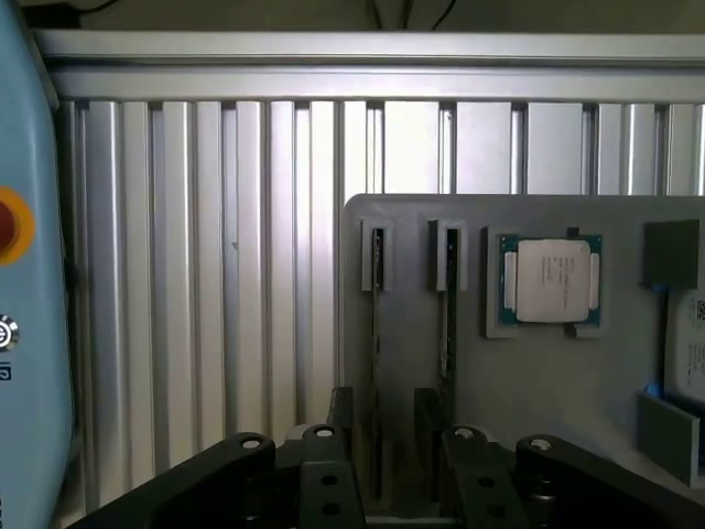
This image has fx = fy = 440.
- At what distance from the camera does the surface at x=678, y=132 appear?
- 24.0 cm
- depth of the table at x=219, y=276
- 24.1 cm
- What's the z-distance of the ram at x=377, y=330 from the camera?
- 22.8 cm
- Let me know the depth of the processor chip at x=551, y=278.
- 22.0 cm
